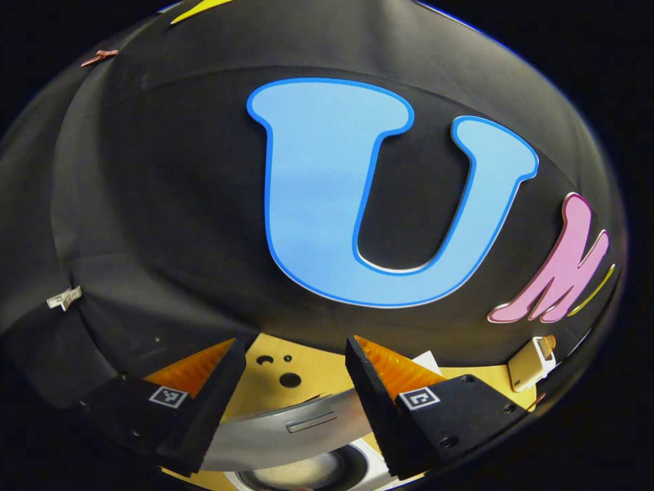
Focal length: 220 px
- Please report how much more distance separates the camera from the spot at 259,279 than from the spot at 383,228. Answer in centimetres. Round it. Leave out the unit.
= 8
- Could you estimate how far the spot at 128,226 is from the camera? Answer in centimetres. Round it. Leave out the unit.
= 30
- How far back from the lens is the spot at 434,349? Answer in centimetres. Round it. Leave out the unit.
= 39
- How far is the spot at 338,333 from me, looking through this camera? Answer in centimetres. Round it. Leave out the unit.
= 39
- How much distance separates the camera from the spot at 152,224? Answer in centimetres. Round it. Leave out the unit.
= 29
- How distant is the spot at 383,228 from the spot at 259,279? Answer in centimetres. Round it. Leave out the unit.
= 20
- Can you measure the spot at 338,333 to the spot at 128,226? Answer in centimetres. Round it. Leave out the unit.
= 49
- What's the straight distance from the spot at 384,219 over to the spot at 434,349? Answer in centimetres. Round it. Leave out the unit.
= 38
